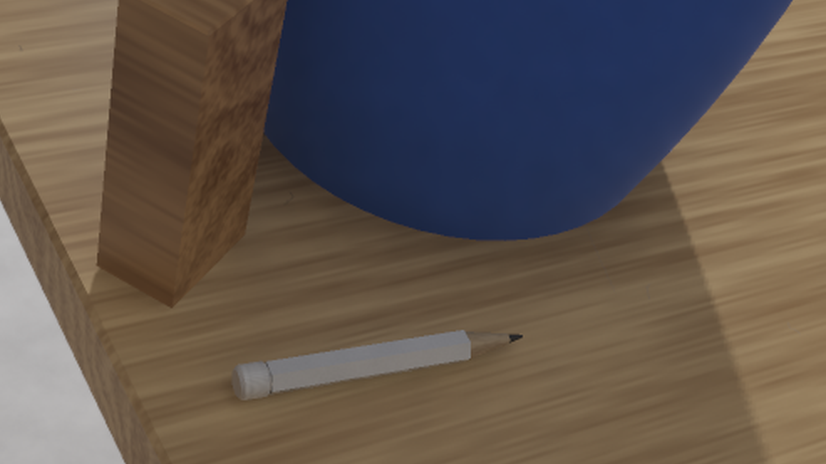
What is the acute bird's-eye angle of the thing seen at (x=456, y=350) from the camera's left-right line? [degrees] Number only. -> 22
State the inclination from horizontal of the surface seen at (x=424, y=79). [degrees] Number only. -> 80
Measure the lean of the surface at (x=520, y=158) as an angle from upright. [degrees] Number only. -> 13
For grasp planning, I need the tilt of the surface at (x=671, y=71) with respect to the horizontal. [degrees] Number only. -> 80
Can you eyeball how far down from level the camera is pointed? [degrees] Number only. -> 42
